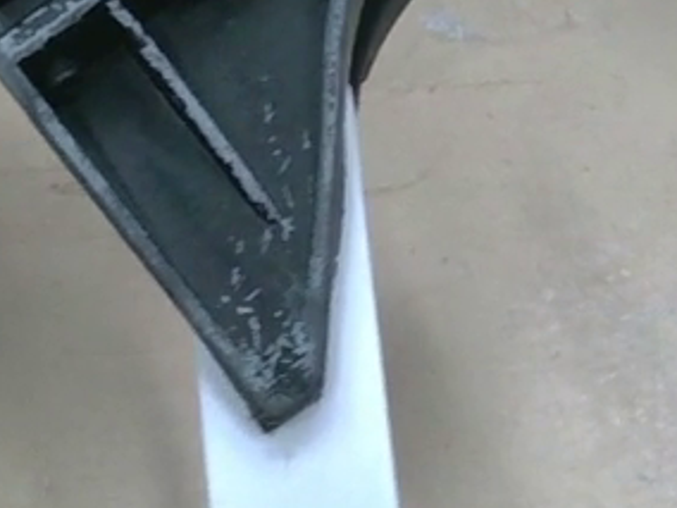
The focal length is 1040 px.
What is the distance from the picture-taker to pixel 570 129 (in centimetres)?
38.2

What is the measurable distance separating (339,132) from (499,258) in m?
0.17

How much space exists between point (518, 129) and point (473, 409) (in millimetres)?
111

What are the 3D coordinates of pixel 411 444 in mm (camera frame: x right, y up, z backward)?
(22, -60, -320)

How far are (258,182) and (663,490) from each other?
18.3cm

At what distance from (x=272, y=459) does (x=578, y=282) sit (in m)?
0.19

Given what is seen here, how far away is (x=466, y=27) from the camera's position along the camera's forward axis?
411 mm

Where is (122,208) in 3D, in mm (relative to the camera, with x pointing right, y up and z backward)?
(-39, 8, -185)

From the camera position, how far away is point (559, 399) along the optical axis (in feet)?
1.07

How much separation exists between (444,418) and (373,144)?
0.363ft

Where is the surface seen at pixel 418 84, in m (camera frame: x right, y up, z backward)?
(0.029, 0.062, -0.398)

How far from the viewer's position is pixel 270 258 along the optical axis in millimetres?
187

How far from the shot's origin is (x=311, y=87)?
192 mm

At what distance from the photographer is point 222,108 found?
0.629 feet

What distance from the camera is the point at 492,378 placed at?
33.1 cm

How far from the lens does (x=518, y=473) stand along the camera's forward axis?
313mm

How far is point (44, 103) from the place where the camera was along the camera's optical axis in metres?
0.18

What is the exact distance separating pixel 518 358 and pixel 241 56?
17.4 cm
